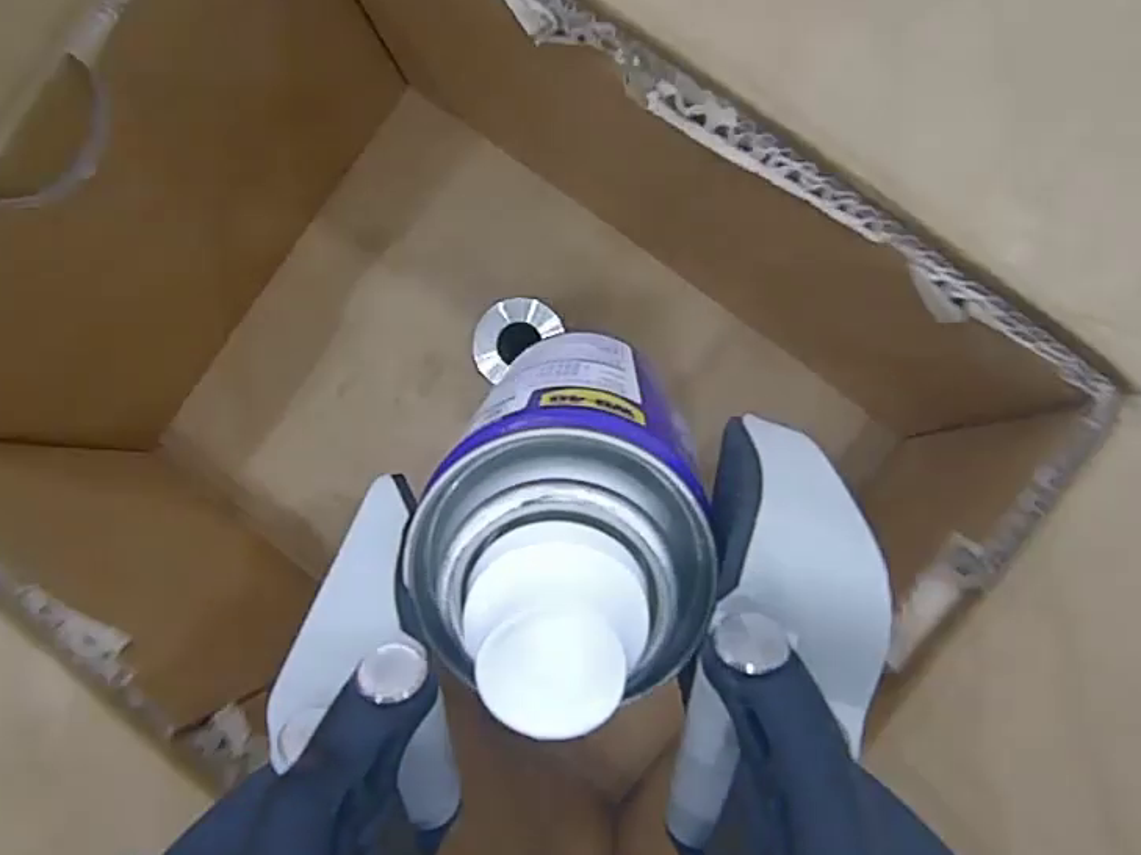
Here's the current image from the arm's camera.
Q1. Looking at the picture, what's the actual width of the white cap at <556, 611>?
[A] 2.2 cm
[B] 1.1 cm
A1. [A]

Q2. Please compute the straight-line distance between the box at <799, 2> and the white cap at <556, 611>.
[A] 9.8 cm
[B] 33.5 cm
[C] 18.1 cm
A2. [C]

